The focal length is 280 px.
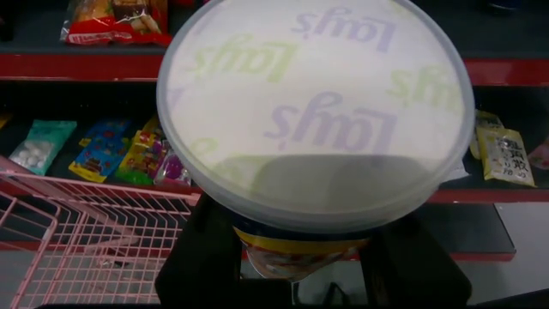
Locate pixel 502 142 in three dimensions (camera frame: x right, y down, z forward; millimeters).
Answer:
(662, -58, 825)

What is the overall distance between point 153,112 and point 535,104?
1.267 metres

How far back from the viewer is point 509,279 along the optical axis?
1.163 meters

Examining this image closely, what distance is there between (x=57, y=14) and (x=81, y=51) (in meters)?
0.153

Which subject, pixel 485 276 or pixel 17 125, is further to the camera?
pixel 485 276

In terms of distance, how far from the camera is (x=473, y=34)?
467 millimetres

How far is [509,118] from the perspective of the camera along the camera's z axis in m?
0.900

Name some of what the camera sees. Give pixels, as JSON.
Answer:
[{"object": "yellow-bodied chip can", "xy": [313, 103]}, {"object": "pink cart", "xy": [77, 232]}]

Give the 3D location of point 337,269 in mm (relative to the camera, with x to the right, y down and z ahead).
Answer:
(237, 439, 1122)

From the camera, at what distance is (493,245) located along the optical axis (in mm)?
1103

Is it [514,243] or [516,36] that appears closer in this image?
[516,36]

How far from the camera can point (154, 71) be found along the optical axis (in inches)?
17.07

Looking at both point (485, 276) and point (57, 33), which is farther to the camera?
point (485, 276)

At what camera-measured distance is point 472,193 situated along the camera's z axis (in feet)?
2.523

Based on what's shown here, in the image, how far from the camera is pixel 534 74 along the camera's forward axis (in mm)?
431

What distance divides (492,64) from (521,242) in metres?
1.222

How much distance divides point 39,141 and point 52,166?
101 mm

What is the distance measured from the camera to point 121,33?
43.7cm
